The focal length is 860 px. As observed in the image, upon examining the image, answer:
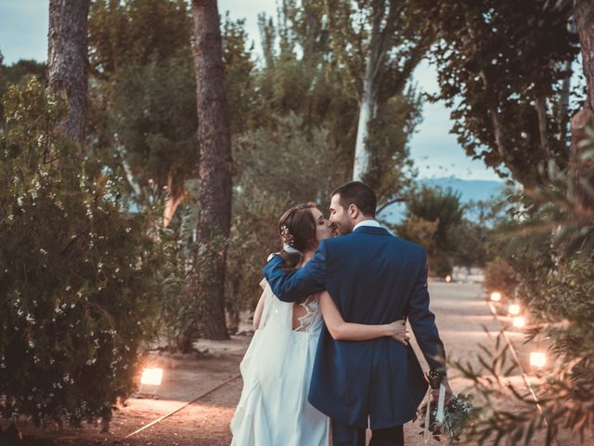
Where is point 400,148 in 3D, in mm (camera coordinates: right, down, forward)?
(4634, -3346, 38500)

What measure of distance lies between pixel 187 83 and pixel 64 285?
24.1 meters

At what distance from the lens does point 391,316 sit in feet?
14.0

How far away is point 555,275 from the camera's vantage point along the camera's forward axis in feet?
34.0

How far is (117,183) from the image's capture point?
6.55m

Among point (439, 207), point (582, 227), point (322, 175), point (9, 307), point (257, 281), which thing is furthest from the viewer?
point (439, 207)

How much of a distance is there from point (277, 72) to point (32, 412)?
119 ft

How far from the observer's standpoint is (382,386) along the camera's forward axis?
4.22 m

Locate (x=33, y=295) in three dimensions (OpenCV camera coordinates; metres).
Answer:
(-1.85, 0.50, 6.03)

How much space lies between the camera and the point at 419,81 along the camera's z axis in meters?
38.3

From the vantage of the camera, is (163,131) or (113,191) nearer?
(113,191)

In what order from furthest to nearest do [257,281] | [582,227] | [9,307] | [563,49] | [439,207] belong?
[439,207] → [257,281] → [563,49] → [9,307] → [582,227]

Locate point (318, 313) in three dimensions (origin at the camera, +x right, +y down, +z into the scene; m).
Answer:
(0.12, 0.52, 4.91)

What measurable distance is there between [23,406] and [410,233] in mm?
46207

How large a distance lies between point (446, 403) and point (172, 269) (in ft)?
17.5

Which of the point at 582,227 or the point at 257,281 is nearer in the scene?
the point at 582,227

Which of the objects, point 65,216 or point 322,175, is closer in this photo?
point 65,216

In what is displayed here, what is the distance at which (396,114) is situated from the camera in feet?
124

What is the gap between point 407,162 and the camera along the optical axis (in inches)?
1560

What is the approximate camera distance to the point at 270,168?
28.9 meters

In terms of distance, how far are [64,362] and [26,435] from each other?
117 centimetres

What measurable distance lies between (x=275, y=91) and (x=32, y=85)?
3466 cm

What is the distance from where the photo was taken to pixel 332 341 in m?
4.44
